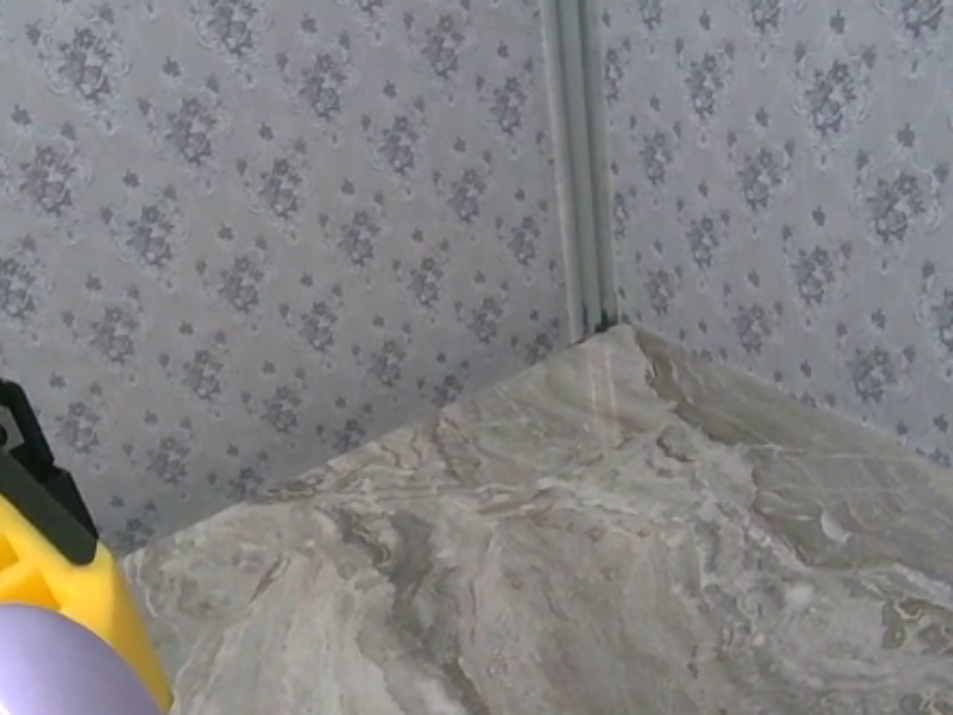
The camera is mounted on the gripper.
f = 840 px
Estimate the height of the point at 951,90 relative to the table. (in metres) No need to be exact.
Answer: 0.24
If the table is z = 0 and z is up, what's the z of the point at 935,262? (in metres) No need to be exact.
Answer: 0.13
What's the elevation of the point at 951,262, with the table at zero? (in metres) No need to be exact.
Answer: 0.13
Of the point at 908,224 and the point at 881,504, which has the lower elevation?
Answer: point at 881,504
